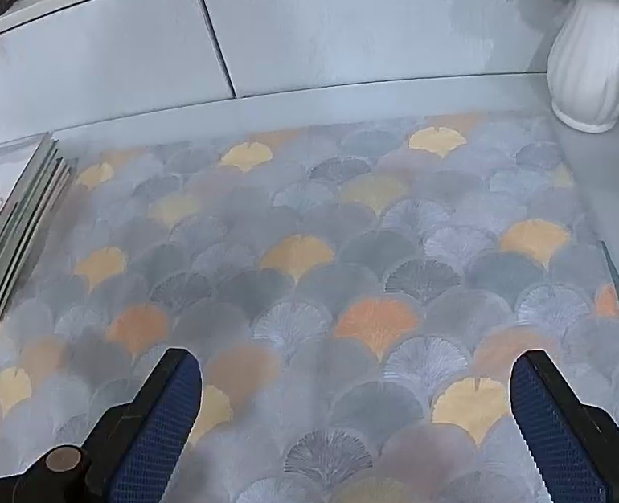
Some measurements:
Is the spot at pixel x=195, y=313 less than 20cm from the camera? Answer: nope
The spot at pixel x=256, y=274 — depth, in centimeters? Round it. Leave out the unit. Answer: 40
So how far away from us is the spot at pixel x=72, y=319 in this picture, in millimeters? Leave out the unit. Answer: 409
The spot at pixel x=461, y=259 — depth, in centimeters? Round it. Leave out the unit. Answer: 37
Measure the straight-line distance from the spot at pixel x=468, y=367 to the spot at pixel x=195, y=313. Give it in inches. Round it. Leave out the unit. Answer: 8
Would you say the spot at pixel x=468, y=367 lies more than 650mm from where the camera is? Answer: nope
